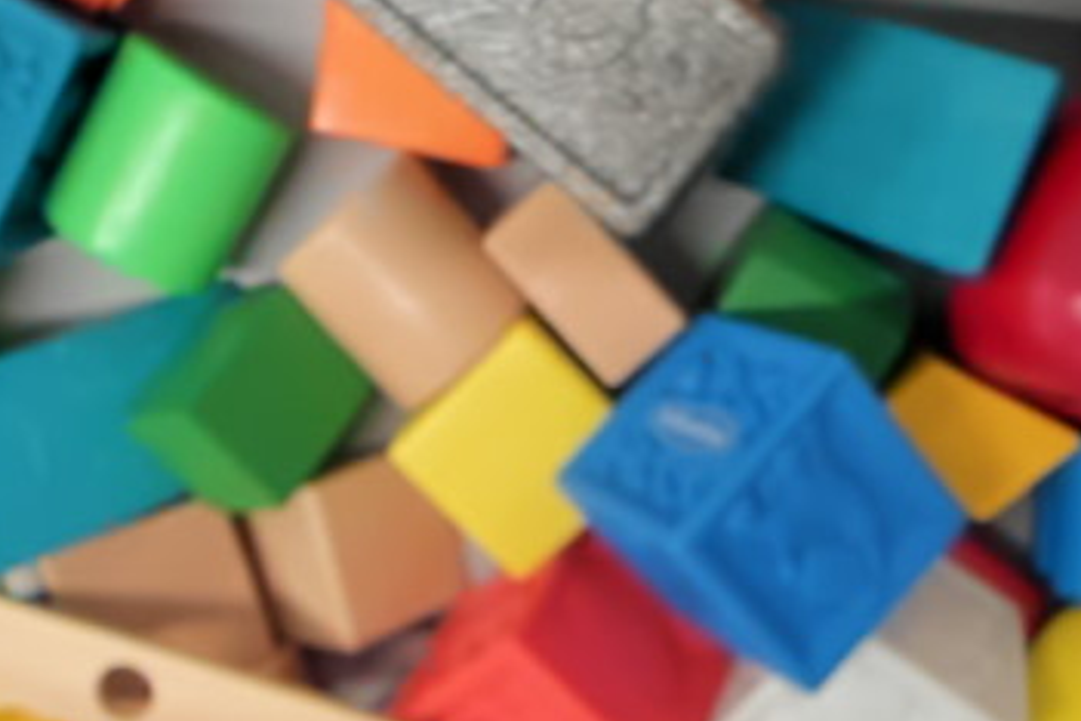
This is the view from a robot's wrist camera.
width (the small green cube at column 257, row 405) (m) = 0.048
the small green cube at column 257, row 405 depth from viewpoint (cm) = 35.1
